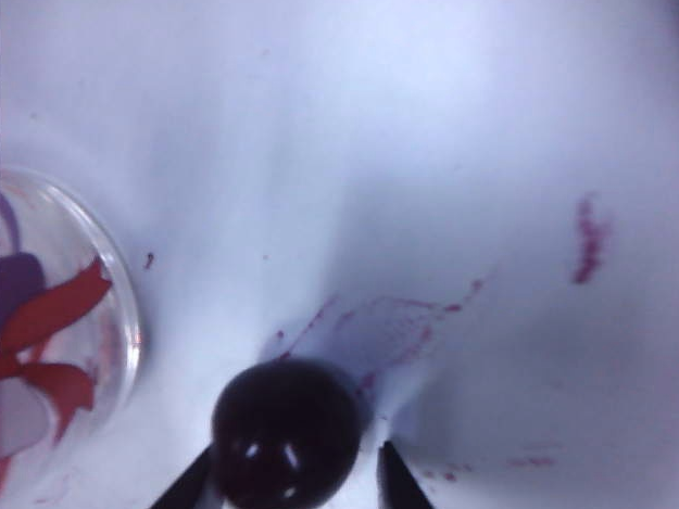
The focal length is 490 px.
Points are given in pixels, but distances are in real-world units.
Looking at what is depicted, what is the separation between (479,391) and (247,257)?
57 mm

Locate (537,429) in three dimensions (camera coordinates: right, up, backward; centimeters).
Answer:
(4.0, -3.5, -9.9)

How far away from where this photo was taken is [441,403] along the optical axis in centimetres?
10.3

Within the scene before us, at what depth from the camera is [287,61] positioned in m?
0.098

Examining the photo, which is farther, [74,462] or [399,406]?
[74,462]

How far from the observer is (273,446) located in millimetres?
88

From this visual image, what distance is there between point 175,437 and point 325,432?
2.01 inches

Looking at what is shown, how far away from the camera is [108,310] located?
108mm

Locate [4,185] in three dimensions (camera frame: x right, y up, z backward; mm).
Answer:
(-71, 15, -106)

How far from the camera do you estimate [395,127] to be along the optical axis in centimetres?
9.5

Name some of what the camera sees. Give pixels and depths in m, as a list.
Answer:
- cherry (285, 434): 0.089 m

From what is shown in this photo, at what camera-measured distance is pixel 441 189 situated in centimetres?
9.5

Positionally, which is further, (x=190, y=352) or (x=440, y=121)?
(x=190, y=352)

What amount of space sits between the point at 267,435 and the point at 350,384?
25 millimetres

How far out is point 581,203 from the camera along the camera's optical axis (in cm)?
8.9

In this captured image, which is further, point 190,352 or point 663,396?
point 190,352

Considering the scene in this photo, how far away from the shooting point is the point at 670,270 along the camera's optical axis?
0.286 feet
